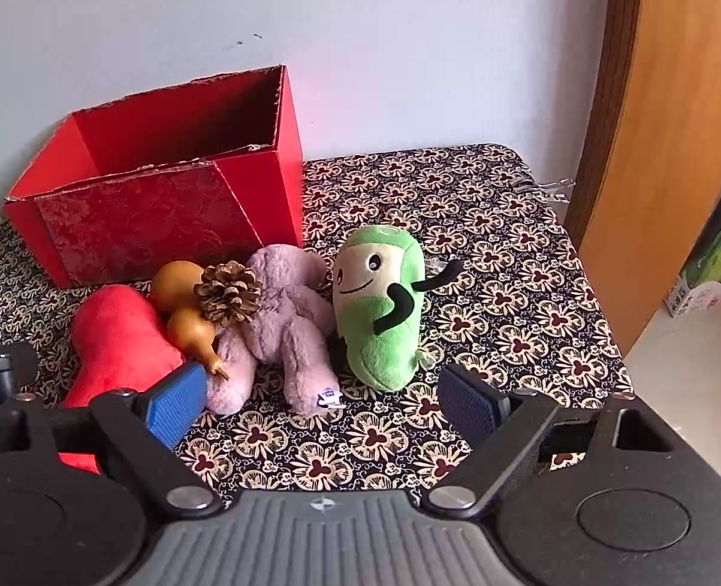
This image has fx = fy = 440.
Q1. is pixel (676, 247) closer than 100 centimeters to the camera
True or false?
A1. True.

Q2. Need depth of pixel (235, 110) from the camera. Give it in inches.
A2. 19.9

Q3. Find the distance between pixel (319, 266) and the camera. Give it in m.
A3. 0.399

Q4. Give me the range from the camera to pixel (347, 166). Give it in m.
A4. 0.555

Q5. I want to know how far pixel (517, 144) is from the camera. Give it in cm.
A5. 60.0

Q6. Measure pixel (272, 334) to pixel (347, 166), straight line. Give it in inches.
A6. 11.5

